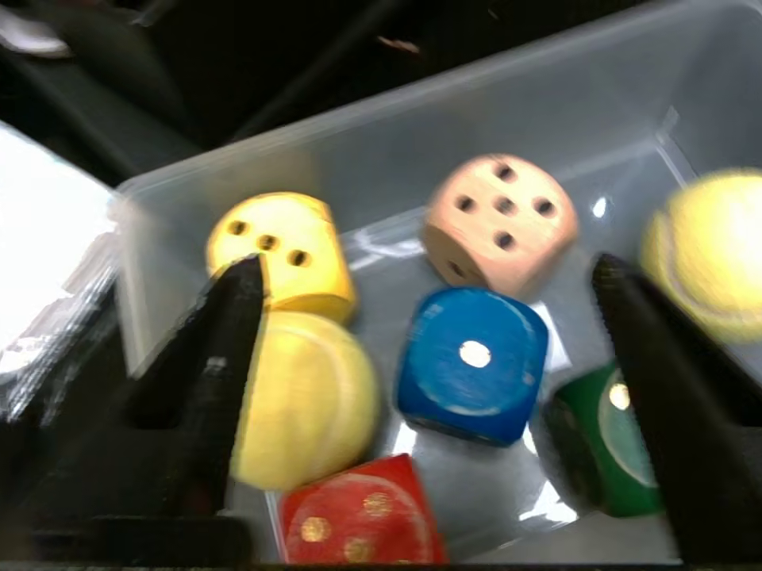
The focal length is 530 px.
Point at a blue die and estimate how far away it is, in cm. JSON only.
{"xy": [472, 365], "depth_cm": 19.0}
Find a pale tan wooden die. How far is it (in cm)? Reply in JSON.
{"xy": [501, 219], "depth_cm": 21.5}
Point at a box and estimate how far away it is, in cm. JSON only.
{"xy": [589, 92], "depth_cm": 23.3}
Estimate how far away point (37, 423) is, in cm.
25.7
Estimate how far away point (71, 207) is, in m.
0.274
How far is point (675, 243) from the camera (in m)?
0.195
